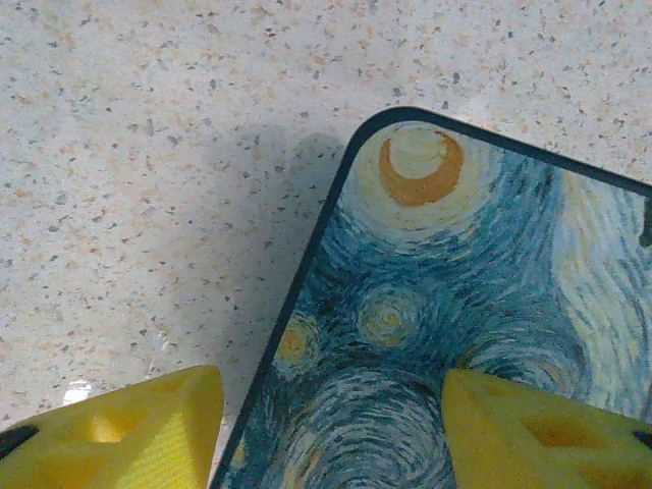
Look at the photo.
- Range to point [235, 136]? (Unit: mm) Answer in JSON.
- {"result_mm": 154}
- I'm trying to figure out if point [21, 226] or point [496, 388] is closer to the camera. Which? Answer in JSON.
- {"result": "point [496, 388]"}
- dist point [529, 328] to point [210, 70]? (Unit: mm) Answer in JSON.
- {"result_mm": 137}
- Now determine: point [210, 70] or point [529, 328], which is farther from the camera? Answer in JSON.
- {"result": "point [210, 70]"}
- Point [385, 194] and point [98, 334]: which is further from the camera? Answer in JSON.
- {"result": "point [98, 334]"}
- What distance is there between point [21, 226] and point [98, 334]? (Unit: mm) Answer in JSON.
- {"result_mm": 50}
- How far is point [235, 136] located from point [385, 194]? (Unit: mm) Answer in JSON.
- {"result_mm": 81}
